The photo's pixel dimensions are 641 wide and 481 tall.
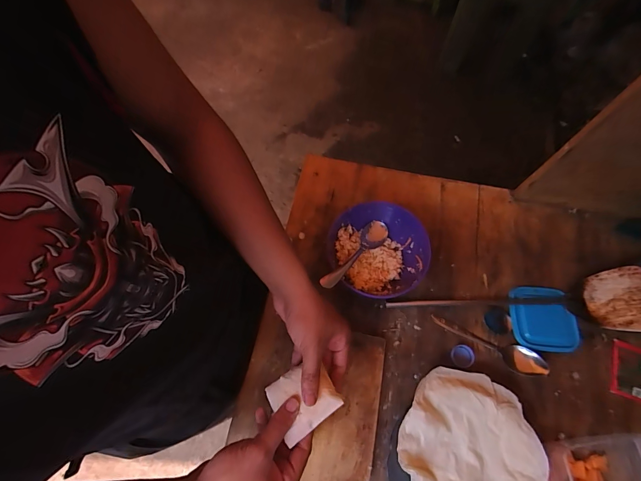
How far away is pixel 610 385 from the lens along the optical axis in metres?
0.47

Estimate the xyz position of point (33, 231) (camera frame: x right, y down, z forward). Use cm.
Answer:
(-14.7, -0.5, 16.7)

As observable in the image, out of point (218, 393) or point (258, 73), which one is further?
point (258, 73)

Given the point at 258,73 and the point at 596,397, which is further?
the point at 258,73

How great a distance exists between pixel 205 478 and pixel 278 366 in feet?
0.60

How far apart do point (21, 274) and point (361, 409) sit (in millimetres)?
426

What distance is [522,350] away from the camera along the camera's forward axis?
1.567 ft

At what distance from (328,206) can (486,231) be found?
285 millimetres

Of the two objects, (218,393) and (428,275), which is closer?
(218,393)

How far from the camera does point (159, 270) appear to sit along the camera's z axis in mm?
252

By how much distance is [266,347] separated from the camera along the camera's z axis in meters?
0.50

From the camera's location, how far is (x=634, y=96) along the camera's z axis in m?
0.36

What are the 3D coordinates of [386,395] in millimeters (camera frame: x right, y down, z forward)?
(98, 229, 479)

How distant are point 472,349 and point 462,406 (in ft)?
0.28

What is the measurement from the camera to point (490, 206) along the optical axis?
0.59 metres

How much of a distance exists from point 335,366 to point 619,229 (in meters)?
0.55

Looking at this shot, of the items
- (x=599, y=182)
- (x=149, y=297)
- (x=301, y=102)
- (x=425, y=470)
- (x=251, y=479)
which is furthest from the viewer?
(x=301, y=102)

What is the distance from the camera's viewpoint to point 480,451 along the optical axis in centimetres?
43.6

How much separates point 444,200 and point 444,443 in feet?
1.27

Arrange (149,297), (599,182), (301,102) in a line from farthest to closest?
(301,102) → (599,182) → (149,297)

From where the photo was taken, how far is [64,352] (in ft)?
0.66

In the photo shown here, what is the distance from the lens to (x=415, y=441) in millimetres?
438

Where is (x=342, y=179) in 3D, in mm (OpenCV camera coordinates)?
(41, -113, 603)
